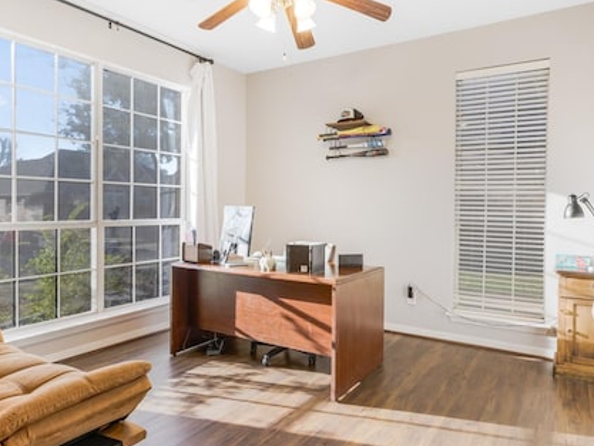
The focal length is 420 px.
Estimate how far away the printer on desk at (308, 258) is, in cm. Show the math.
Opposite edges: (285, 257), (326, 257)
Real span ~ 28.4 cm
Span in the image = 326 - 285 = 41 px
Depth = focal length * real span / span in the image = 420 * 28.4 / 41 = 290.9 cm
